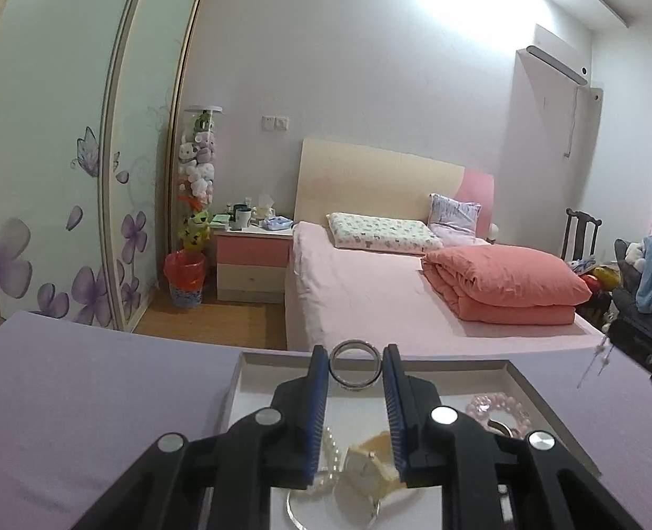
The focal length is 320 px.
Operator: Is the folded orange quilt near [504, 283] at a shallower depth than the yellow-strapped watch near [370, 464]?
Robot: nope
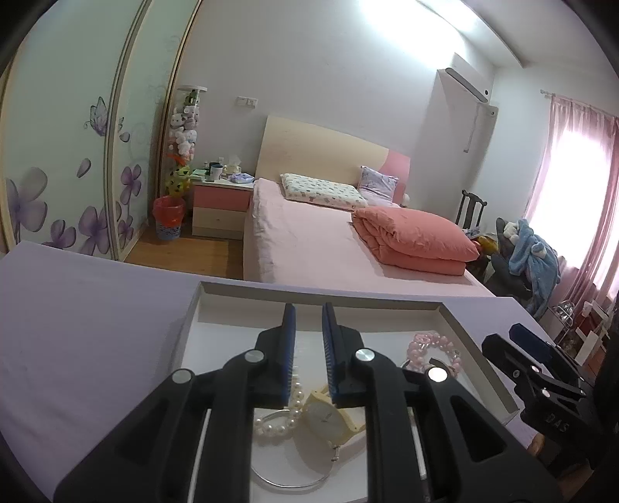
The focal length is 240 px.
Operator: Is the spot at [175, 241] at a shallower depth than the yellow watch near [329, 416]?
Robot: nope
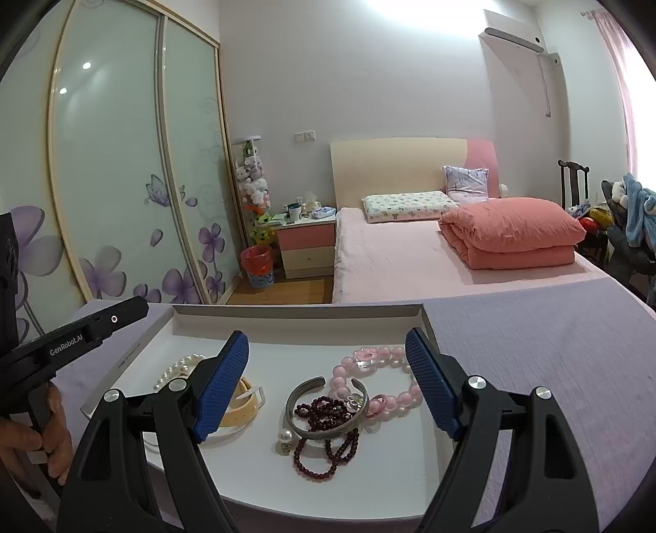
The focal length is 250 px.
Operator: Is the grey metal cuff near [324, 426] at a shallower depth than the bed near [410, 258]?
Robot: yep
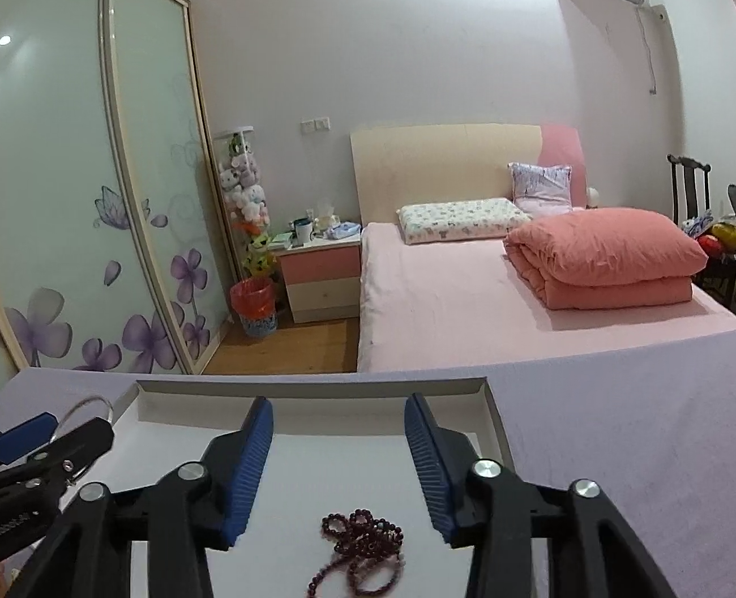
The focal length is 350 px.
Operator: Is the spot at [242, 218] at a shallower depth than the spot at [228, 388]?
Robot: nope
